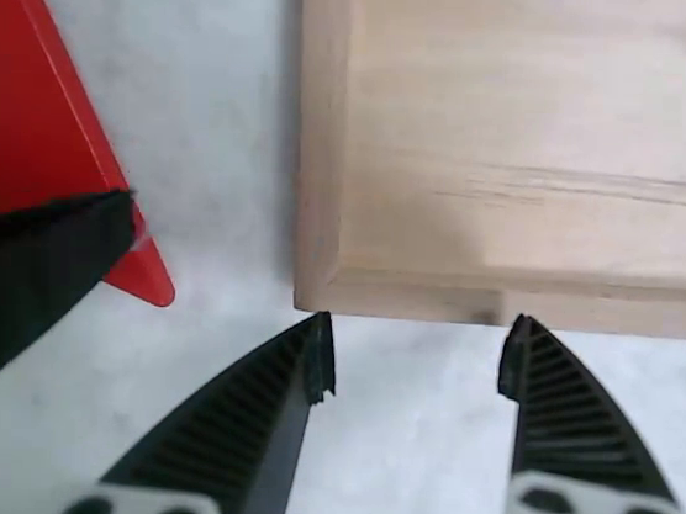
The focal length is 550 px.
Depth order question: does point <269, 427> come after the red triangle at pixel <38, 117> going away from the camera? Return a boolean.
False
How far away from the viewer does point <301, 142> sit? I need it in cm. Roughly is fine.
12cm.
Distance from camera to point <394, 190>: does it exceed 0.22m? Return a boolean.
False
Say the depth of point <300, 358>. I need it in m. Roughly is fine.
0.11m.
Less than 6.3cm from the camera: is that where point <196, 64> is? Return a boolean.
False
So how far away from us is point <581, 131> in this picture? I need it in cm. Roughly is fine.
12cm.
